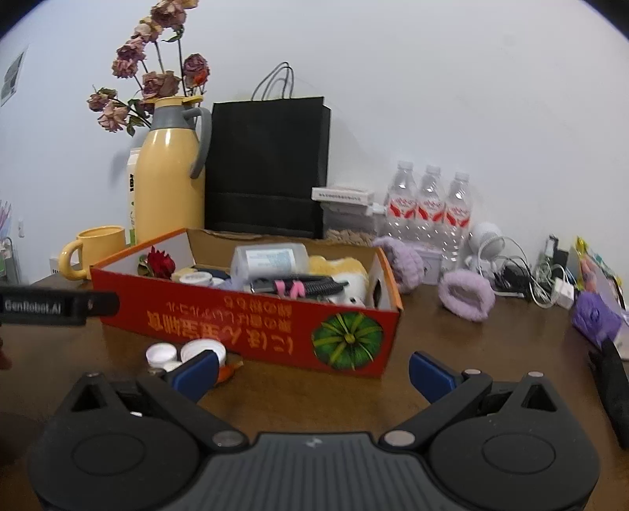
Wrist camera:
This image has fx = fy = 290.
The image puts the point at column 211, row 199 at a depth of 57.5 cm.
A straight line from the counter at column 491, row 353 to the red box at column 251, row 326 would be 27.6 cm long.
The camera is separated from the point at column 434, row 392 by 10.6 cm.
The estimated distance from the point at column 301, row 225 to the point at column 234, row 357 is 34.6 cm.
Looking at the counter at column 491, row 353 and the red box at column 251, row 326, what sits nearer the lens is the red box.
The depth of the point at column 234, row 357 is 25.8 cm.
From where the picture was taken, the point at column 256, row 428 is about 18.6 cm away.
